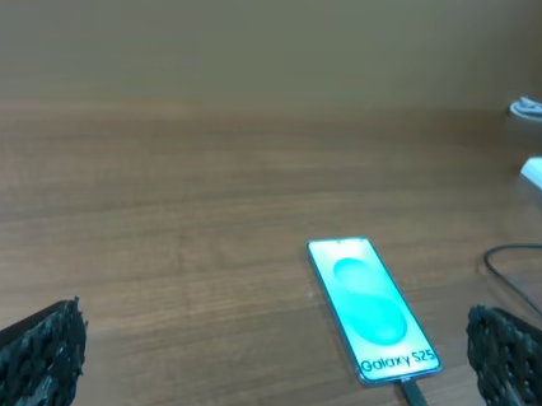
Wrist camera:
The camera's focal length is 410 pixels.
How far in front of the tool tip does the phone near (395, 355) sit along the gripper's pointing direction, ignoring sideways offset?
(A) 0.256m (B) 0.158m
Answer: B
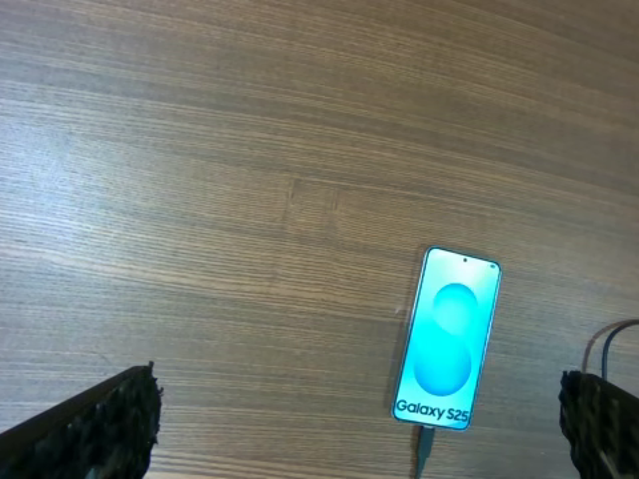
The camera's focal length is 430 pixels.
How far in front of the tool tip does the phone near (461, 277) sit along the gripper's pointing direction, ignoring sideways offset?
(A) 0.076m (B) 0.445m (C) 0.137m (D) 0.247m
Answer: D
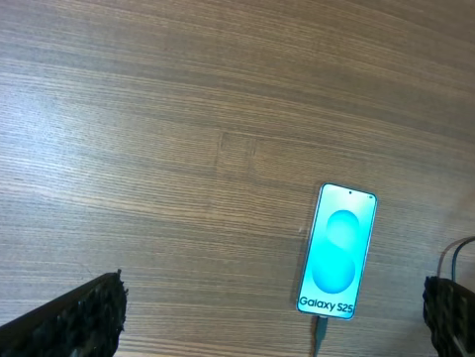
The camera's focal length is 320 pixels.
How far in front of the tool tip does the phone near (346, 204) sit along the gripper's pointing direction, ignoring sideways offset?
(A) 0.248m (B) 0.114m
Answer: A
